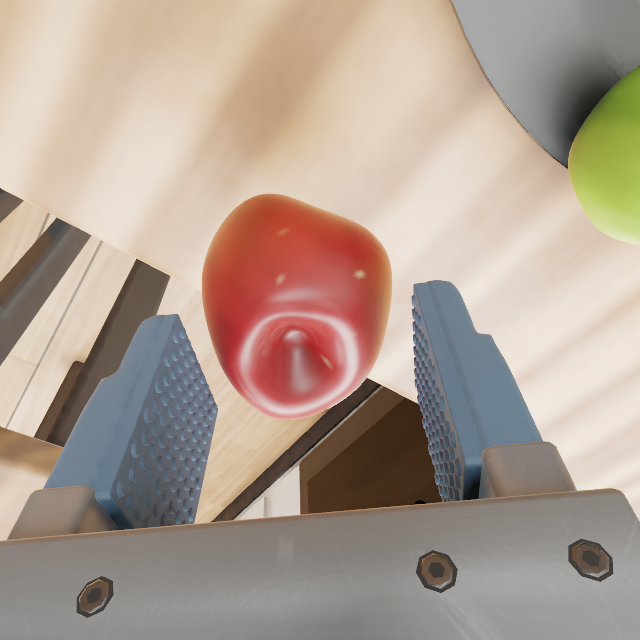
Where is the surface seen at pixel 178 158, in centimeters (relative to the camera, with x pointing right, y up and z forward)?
(-5.5, 6.3, 18.6)

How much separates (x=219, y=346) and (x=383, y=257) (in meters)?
0.051

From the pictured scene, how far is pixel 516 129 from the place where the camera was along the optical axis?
18.6 centimetres

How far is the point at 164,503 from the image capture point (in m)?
0.101

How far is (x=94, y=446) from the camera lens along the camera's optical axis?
89 millimetres

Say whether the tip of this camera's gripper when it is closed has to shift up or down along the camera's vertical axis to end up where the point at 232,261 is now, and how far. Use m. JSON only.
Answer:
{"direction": "up", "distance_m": 0.024}

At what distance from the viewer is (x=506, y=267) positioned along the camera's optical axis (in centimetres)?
22.5

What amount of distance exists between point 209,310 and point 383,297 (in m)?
0.048

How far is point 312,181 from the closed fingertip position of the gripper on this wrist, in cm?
9.1

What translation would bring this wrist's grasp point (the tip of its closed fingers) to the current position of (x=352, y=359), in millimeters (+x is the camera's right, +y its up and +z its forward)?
(13, -2, -5)

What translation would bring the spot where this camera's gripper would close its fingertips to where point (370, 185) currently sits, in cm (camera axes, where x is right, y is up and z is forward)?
(2.5, 6.5, 6.6)

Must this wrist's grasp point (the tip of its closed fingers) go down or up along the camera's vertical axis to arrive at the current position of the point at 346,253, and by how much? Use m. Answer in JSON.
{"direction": "up", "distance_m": 0.026}

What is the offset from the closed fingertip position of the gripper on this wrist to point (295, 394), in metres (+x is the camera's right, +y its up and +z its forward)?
(-0.003, -0.012, 0.001)

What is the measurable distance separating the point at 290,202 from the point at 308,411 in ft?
0.197

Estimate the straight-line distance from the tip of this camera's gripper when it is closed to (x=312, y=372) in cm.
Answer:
0.6

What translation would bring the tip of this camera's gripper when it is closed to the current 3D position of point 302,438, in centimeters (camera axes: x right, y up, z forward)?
(-5.8, -41.2, 155.3)

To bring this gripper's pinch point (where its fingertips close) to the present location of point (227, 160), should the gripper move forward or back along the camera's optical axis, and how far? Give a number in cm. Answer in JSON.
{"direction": "forward", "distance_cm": 5.6}

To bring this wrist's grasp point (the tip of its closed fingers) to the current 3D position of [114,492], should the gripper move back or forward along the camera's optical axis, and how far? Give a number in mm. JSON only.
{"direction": "back", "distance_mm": 48}

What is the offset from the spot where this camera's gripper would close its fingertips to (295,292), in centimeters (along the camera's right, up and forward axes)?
(-0.2, 1.6, -1.6)

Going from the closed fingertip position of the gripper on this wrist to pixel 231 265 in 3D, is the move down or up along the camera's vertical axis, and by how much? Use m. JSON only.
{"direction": "up", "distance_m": 0.023}
